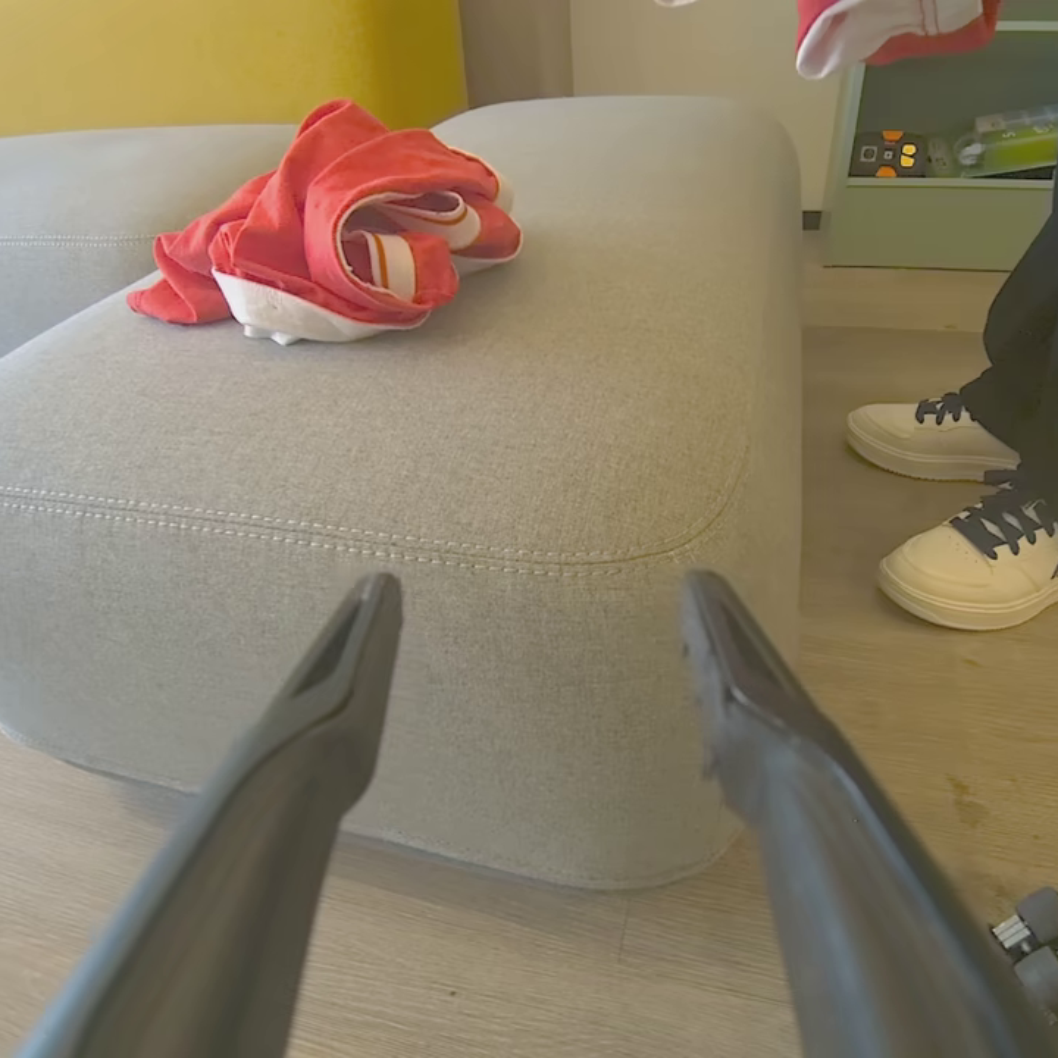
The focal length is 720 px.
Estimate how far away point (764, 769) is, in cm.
7.5
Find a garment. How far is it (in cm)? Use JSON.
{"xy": [334, 252], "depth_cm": 36.5}
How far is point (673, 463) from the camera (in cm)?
33.7
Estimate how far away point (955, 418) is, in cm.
83.4
